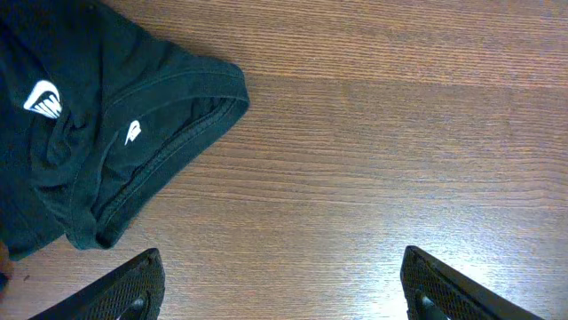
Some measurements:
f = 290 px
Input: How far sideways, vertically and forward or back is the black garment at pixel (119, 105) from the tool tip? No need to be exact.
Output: 0.11m to the left, 0.02m up and 0.12m forward.
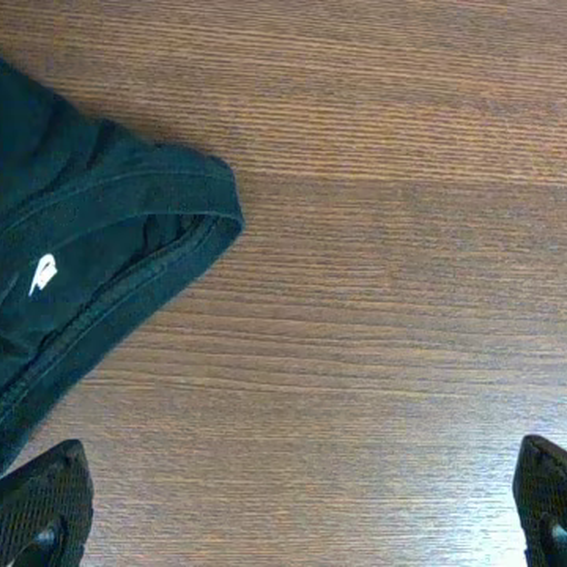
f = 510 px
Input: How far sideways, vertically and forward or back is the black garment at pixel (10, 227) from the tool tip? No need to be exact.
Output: 0.12m to the left, 0.00m up and 0.12m forward.
